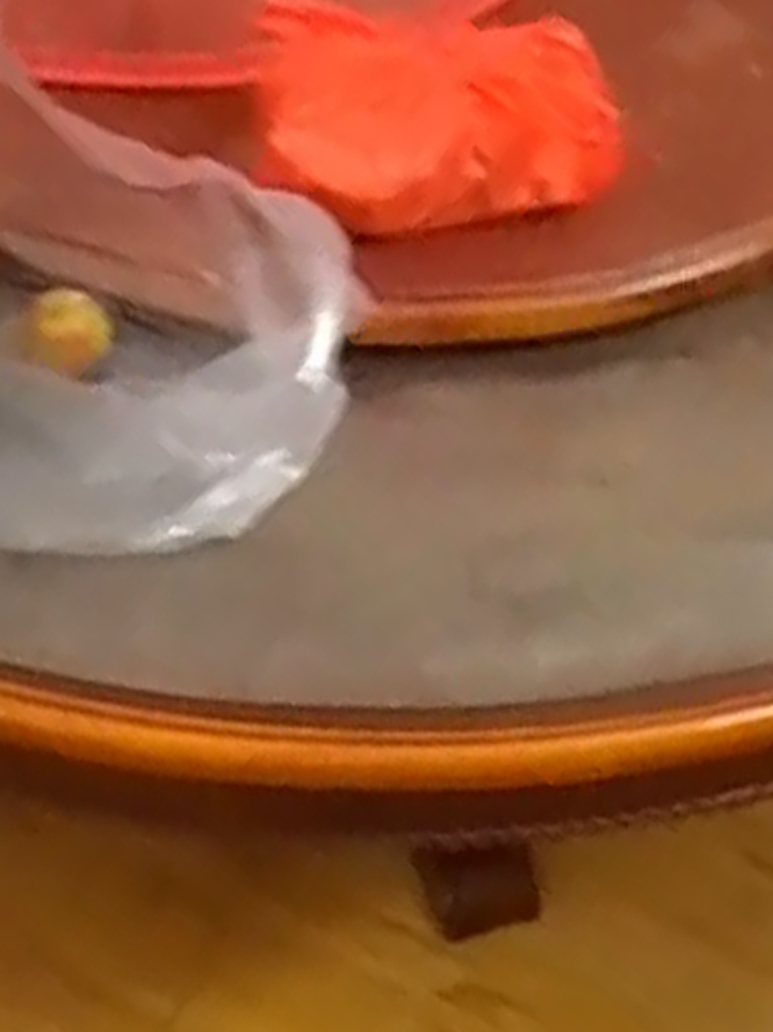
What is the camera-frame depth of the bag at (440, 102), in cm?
80.5
